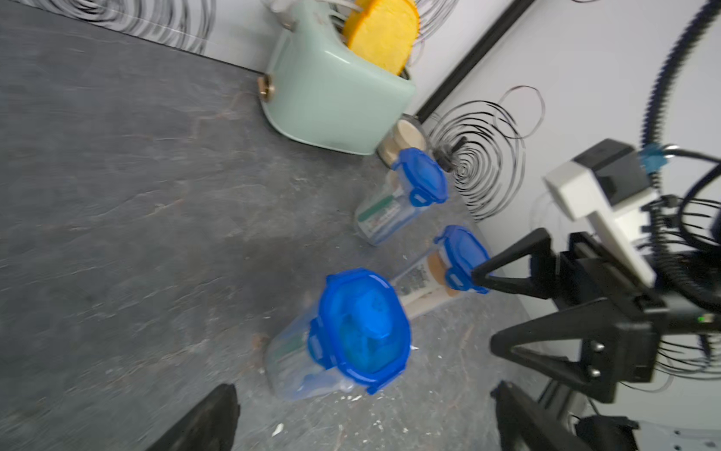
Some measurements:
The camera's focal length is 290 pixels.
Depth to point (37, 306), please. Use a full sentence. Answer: The distance from the camera to point (37, 306) is 23.0 centimeters.
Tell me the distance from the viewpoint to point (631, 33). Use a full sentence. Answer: Looking through the camera, point (631, 33) is about 57.7 centimeters away.
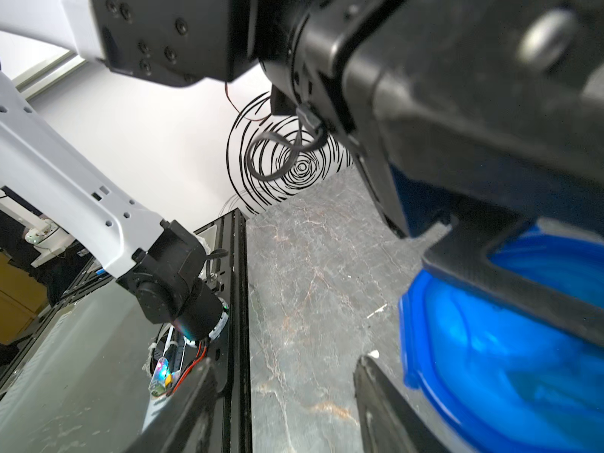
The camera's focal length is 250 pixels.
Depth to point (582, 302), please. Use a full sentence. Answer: The distance from the camera to point (582, 302) is 7.9 centimeters.
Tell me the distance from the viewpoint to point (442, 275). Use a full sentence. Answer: Looking through the camera, point (442, 275) is about 10.3 centimeters away.
